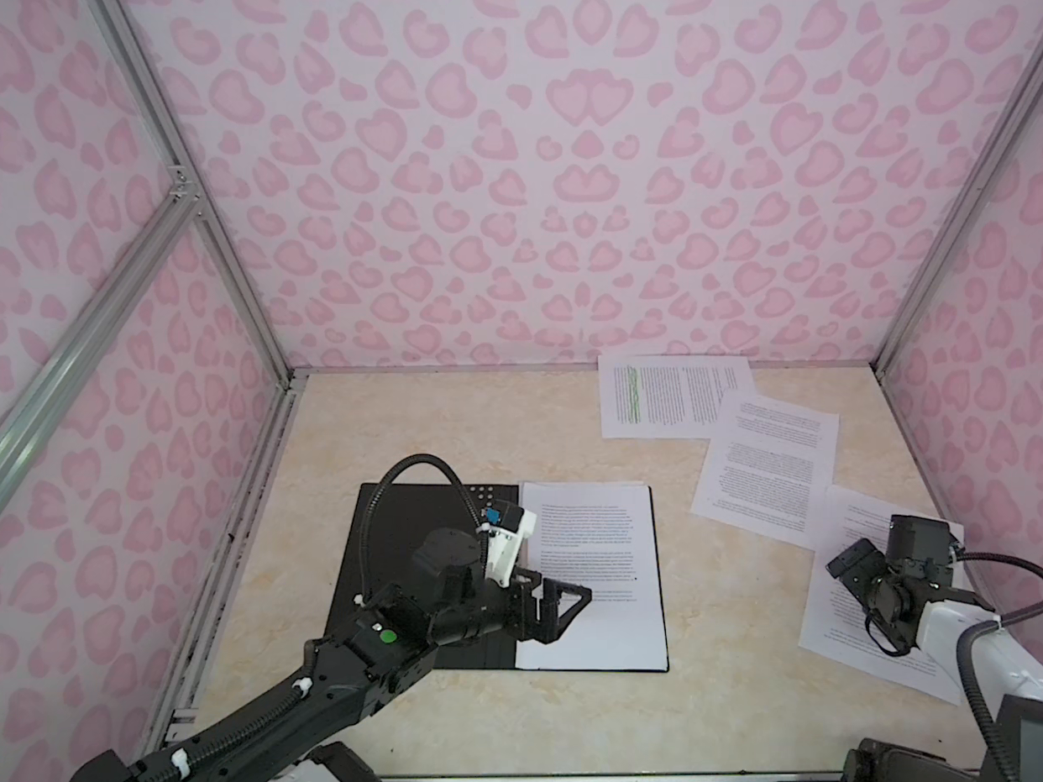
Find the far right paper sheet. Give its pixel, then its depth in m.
(762, 448), 1.110 m
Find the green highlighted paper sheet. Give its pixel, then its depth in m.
(641, 397), 1.190 m
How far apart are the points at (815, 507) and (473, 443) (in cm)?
58.7
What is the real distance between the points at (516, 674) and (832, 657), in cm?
44.1
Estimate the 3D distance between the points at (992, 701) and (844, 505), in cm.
55.5
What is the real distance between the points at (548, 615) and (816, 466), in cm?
63.2
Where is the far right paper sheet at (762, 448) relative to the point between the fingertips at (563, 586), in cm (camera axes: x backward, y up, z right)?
-33.2, 15.8, 36.0
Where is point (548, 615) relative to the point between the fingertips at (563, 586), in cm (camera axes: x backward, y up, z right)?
10.3, -0.4, -1.7
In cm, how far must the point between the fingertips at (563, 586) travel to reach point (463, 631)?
15.8
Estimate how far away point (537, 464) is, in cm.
109.1
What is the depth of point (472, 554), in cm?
62.6
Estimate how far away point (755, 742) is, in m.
0.808
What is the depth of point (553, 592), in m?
0.679
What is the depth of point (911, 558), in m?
0.705
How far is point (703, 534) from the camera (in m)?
0.999
